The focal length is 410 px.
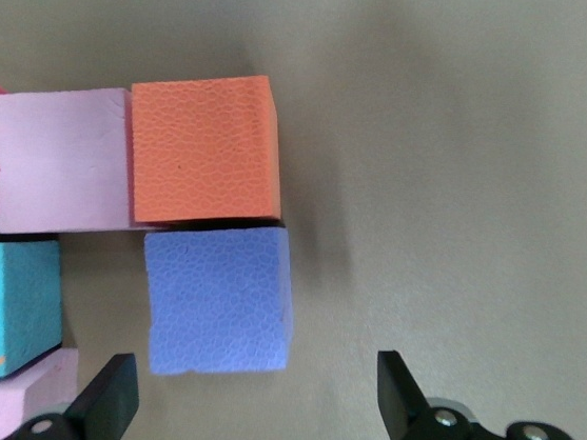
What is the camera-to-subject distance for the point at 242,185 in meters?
0.163

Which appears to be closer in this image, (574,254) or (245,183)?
(245,183)

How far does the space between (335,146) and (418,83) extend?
2.30 inches

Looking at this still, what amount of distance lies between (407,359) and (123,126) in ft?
0.610

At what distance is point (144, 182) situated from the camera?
164mm

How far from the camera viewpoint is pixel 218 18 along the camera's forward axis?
228 mm

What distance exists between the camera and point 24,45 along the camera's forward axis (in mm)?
230

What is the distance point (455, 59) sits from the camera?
8.90 inches

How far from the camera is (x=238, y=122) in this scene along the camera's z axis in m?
0.163

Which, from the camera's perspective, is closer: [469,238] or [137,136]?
[137,136]

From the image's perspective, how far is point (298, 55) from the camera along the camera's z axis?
0.745 ft

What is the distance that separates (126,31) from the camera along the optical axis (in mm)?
229

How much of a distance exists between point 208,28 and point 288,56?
49mm

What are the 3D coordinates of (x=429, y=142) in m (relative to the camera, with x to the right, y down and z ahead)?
(0.075, -0.043, 0.226)

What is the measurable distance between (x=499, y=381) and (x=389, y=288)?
0.078 metres

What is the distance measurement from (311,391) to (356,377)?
0.086 feet

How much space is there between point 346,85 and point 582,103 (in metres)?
0.131

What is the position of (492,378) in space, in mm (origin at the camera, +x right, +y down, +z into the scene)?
(109, 87, 225)

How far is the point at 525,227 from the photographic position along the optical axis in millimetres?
225

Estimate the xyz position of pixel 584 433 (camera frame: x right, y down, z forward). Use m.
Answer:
(0.157, 0.115, 0.225)

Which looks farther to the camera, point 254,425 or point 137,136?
point 254,425
